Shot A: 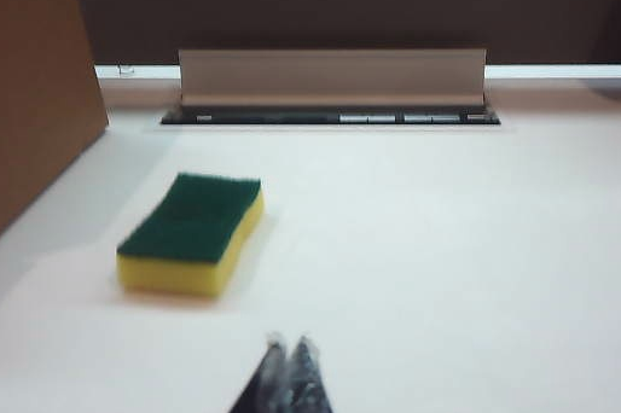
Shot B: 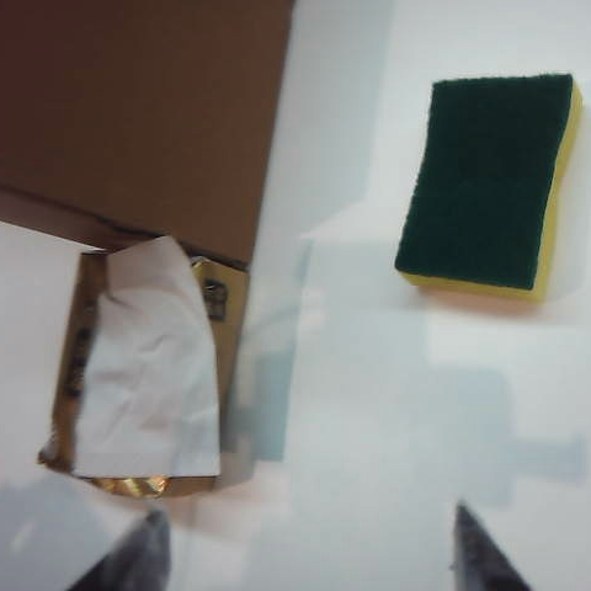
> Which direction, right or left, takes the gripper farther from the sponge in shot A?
right
